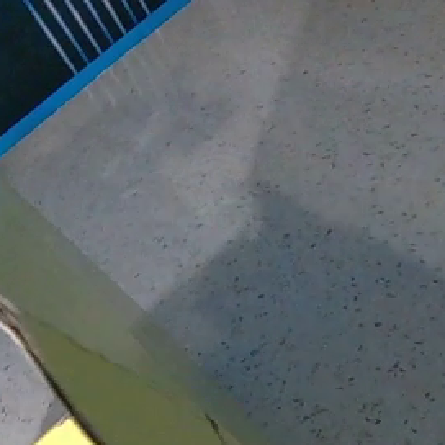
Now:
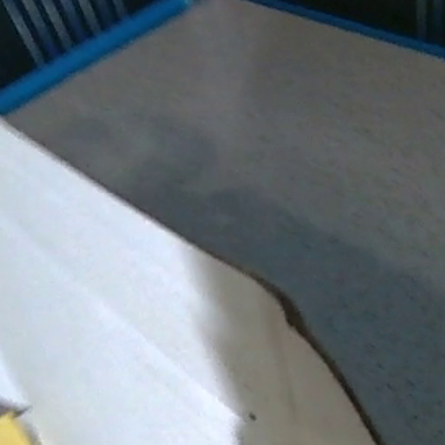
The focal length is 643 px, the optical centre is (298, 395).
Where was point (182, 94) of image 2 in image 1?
[204, 60]
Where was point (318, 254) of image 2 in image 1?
[348, 169]
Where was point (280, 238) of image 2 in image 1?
[308, 163]
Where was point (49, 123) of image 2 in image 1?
[81, 118]
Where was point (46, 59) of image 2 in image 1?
[81, 65]
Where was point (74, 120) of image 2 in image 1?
[105, 108]
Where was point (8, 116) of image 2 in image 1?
[47, 120]
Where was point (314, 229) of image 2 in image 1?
[343, 147]
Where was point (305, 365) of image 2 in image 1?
moved
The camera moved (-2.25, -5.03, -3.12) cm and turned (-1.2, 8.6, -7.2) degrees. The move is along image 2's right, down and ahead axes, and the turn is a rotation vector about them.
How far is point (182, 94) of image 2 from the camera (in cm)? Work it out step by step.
In image 1: (204, 60)
Lens distortion: small
Corrected for the turn = (204, 60) rotated by (1.2, -8.6, 7.2) degrees = (147, 17)
Disparity in y = 17 - 94 = -77 px
Pixels from centre = 17 - 395 = -378 px
Depth = (focal length * move down - pixels from centre * move ahead) / disparity = (643 * (-5.03) - (-378) * (-3.12)) / (-77) = (-3234.29 - 1179.36) / (-77) = -4413.65 / (-77) = 57.3 cm
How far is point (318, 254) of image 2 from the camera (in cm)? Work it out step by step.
In image 1: (348, 169)
Lens distortion: small
Corrected for the turn = (348, 169) rotated by (1.2, -8.6, 7.2) degrees = (281, 157)
Disparity in y = 157 - 254 = -97 px
Pixels from centre = 157 - 395 = -238 px
Depth = (focal length * move down - pixels from centre * move ahead) / disparity = (643 * (-5.03) - (-238) * (-3.12)) / (-97) = (-3234.29 - 742.56) / (-97) = -3976.85 / (-97) = 41.0 cm
